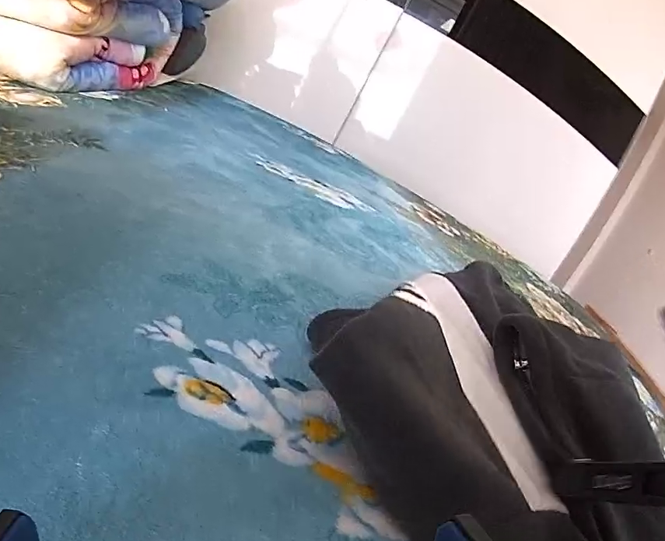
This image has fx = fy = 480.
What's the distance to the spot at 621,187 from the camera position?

approx. 116.8 inches

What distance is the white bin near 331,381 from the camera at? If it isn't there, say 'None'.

None

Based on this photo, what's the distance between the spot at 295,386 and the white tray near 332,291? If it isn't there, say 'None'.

None

